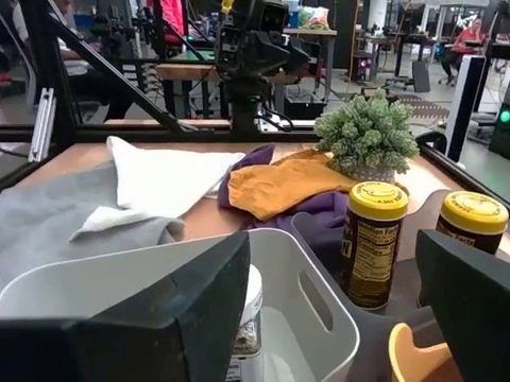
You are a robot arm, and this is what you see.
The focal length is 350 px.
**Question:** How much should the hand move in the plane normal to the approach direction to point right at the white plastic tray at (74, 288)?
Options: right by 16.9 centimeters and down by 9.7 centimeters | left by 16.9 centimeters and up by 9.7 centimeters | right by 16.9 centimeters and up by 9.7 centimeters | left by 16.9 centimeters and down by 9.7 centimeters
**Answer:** left by 16.9 centimeters and down by 9.7 centimeters

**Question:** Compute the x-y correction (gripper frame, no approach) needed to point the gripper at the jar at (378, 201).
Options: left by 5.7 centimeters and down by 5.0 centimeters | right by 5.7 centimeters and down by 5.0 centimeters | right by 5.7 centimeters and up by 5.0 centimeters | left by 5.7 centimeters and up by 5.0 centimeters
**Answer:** right by 5.7 centimeters and down by 5.0 centimeters

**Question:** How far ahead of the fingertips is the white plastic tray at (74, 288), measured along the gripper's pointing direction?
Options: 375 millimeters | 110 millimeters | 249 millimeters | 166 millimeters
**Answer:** 110 millimeters

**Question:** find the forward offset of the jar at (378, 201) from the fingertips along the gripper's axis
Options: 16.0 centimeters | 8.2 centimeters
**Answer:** 16.0 centimeters

